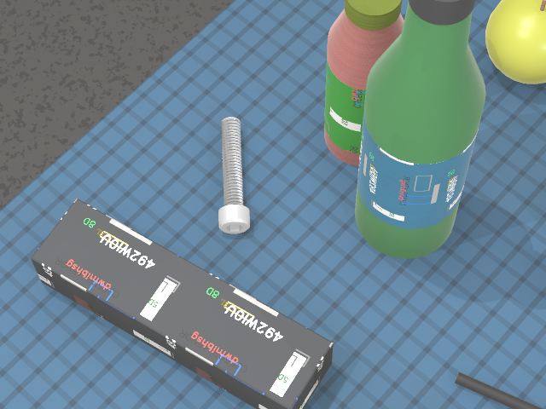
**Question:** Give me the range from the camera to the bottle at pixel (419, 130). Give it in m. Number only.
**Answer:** 0.599

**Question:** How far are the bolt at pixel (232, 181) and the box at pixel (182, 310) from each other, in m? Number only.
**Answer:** 0.098

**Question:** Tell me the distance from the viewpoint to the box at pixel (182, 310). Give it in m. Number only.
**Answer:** 0.675

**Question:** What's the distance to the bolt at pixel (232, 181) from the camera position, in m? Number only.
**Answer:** 0.736

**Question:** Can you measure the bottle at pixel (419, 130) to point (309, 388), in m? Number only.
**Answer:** 0.161

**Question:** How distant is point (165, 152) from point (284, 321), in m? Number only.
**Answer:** 0.152

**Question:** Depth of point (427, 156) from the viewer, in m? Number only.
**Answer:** 0.616

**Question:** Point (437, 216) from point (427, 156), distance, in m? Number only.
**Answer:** 0.073

